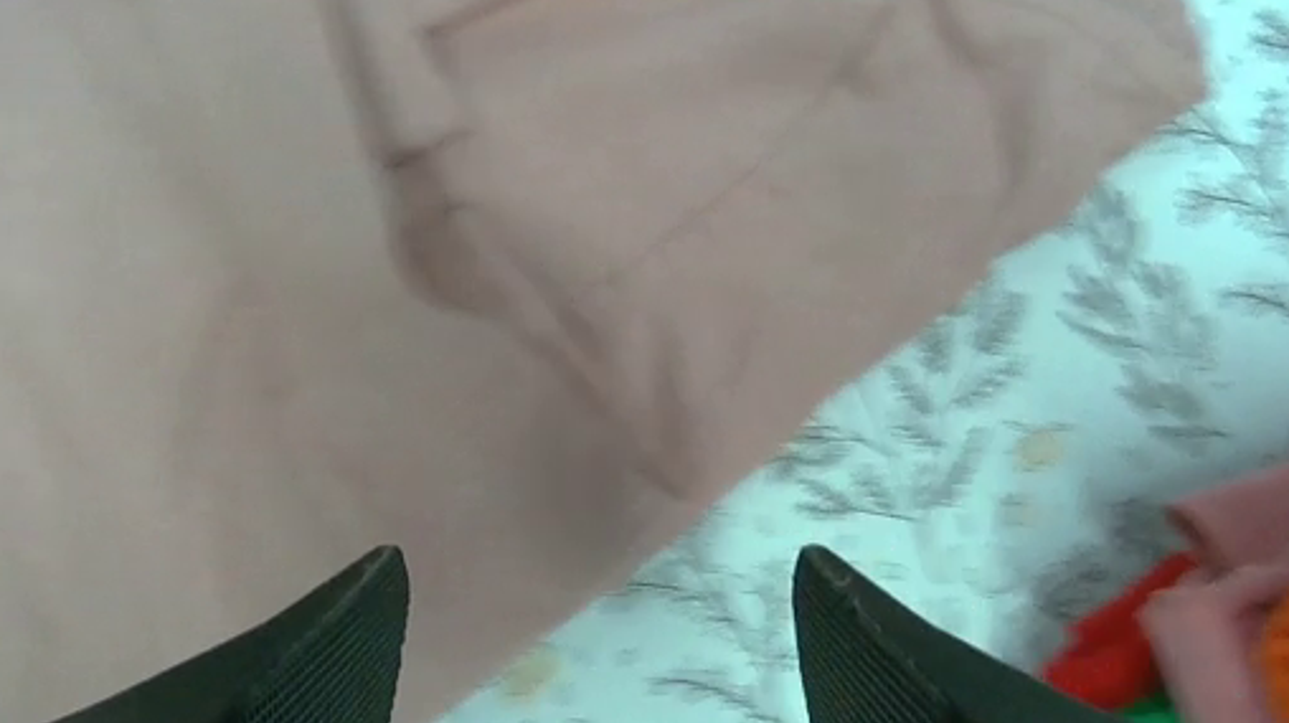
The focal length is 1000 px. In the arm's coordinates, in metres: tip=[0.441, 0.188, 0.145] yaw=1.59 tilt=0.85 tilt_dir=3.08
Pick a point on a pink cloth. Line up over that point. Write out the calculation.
Pink cloth: at (1262, 528)
Going straight down, the gripper lands at: (562, 495)
Gap right in the image ≈ 0.168 m
Gap up in the image ≈ -0.004 m
Image right, in the arm's axes = (cos(yaw), sin(yaw)) = (cos(1.59), sin(1.59)) = (-0.019, 1.000)
Image up, in the arm's axes = (-sin(yaw), cos(yaw)) = (-1.000, -0.019)
Move = gap right * image right + gap up * image up = 0.168 * (-0.019, 1.000) + (-0.004) * (-1.000, -0.019) = (0.001, 0.168) m
Goal = tip + move = (0.441, 0.188) + (0.001, 0.168) = (0.442, 0.356) m
Distance to move = sqrt(0.001^2 + 0.168^2) = 0.168 m
Already lined up (within 0.02 m)? 0.168 >= 0.02, so no
